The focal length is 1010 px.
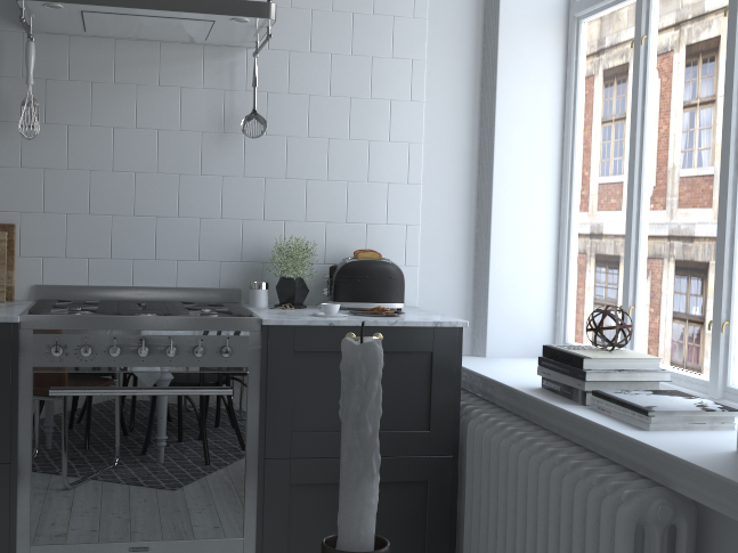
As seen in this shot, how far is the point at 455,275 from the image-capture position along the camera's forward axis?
4.19 metres

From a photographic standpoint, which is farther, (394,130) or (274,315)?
(394,130)

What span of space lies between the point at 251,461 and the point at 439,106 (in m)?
1.65

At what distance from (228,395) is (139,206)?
923 mm

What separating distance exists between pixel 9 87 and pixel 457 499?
7.34ft

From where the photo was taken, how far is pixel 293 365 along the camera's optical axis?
342cm

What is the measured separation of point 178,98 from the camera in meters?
3.88

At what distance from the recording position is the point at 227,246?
13.0 ft

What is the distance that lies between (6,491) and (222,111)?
1624 millimetres

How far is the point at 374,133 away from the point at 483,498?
1521mm

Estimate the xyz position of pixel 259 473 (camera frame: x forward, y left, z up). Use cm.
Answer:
(341, 37, -67)

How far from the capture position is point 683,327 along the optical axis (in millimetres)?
3339

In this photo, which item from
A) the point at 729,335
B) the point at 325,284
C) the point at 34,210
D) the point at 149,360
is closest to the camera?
the point at 729,335

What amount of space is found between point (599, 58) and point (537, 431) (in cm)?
159

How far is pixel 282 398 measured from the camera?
11.2 feet

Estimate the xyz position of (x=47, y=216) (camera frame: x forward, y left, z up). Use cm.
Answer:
(378, 121, 23)

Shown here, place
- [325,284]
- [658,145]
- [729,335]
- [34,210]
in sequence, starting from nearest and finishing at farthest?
[729,335] < [658,145] < [34,210] < [325,284]

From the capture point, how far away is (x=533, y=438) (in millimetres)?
3101

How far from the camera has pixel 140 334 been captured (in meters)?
3.29

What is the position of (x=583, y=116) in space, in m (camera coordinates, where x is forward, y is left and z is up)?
(4.09, -0.86, 0.64)

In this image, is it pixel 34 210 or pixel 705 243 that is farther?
pixel 34 210

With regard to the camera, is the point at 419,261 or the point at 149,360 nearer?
the point at 149,360

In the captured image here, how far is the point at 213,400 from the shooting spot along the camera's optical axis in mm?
3357
